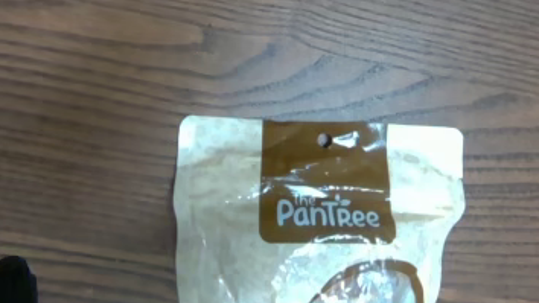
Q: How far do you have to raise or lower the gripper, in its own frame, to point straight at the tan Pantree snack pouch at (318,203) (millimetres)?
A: down: 81
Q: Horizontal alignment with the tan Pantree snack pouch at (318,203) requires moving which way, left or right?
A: right
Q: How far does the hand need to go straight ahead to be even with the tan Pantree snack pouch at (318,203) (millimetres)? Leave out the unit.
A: 135
